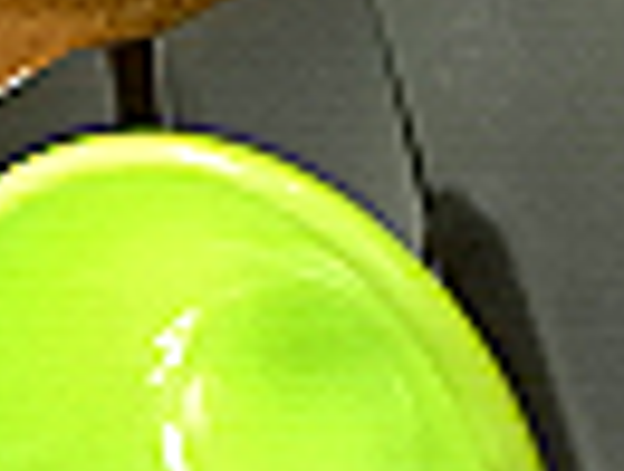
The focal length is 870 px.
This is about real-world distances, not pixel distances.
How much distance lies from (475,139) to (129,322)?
0.319 metres

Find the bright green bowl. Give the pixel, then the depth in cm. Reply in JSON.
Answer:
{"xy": [206, 389], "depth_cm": 16.2}

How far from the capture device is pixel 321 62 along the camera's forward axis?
21.27 inches

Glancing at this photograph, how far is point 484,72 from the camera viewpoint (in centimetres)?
44.6

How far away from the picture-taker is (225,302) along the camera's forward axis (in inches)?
6.13

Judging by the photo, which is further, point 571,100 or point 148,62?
point 148,62

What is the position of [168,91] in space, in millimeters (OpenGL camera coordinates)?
(-100, 102, -610)

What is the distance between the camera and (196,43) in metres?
0.604

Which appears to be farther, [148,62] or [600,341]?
[148,62]

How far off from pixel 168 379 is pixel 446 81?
0.328m

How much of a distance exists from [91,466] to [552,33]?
0.347 meters

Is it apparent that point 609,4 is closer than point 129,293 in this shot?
No

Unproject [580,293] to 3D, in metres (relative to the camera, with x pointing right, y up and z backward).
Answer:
(0.129, -0.027, -0.413)

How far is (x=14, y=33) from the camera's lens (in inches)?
38.68

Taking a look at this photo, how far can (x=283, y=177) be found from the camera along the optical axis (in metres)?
0.126

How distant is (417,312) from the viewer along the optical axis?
12.4cm

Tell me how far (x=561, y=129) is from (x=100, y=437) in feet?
1.056

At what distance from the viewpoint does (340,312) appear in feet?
0.480
